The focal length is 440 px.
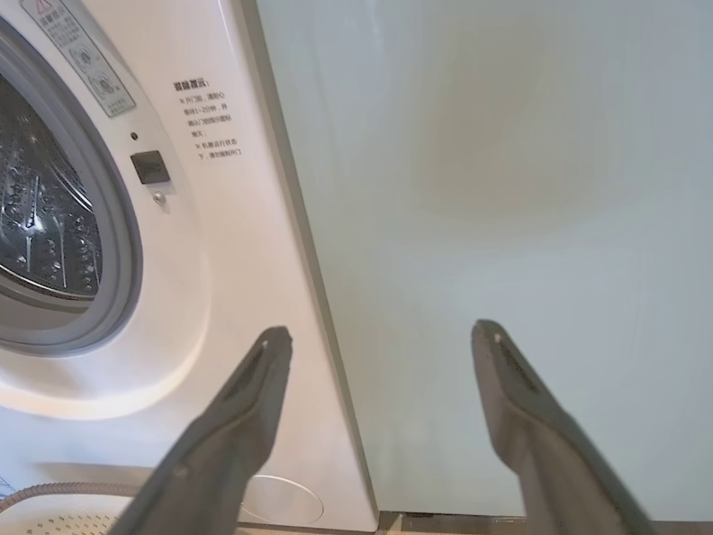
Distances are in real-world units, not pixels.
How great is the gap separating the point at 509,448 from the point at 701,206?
0.25 metres

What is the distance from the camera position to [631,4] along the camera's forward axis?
200mm

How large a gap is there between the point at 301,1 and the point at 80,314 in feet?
1.19

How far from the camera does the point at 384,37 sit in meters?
0.23

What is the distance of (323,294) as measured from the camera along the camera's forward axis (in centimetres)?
33.0

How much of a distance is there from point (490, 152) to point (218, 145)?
0.533 ft

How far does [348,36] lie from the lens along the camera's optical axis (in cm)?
22.9

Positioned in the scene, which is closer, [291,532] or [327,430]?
[327,430]

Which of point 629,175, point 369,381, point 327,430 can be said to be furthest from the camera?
point 327,430

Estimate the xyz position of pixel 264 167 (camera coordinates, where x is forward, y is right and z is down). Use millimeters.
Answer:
(276, -57, -61)

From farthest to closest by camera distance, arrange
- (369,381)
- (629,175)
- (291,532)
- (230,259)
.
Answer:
(291,532)
(369,381)
(230,259)
(629,175)

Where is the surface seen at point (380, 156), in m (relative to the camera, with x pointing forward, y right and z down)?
(0.261, 0.014, -0.065)

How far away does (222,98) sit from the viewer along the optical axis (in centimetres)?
25.7

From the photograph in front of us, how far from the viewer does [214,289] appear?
33.7 cm

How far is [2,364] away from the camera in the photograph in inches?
18.47

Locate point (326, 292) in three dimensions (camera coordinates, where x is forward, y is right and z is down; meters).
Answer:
(0.321, -0.023, 0.019)

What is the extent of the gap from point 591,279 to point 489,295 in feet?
0.22

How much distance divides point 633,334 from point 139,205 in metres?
0.37

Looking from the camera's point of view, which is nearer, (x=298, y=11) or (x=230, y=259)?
(x=298, y=11)

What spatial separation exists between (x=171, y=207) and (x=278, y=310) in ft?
0.35

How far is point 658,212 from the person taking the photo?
25.0 centimetres

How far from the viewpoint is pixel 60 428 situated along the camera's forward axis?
0.49m

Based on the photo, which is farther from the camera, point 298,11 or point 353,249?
point 353,249
